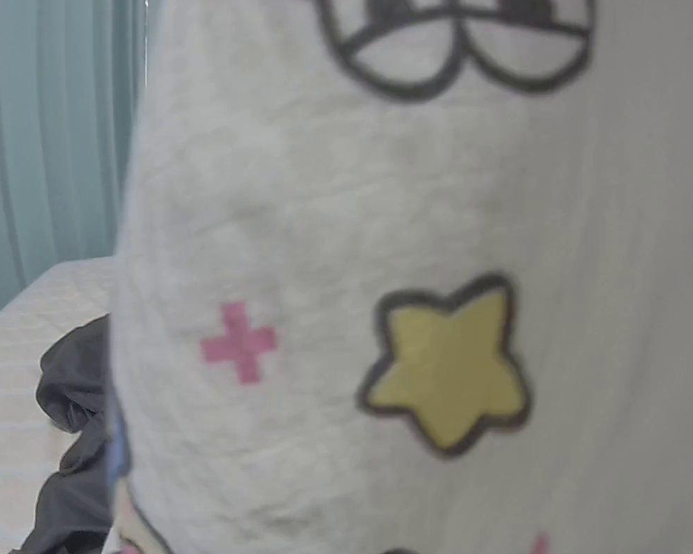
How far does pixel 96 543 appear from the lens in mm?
149

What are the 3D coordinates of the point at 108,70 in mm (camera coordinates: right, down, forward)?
(-732, -736, 999)

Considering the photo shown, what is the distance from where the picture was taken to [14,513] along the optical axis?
0.573 ft

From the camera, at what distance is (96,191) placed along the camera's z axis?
42.20 inches

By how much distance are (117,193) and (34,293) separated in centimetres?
54.2

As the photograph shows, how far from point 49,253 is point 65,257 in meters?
0.061

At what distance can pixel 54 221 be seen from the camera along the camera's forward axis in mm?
1024

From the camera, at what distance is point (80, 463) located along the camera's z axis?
0.190 meters

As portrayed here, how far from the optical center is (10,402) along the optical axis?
307 millimetres

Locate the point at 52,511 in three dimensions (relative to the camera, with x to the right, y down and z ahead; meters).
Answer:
(-0.183, 0.140, 0.146)

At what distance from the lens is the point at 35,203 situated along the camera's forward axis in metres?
0.980

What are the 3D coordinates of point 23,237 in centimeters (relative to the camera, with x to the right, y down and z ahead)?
(-110.9, -20.9, 98.1)

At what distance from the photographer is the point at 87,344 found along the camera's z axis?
0.312 meters

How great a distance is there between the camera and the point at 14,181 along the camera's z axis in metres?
0.929
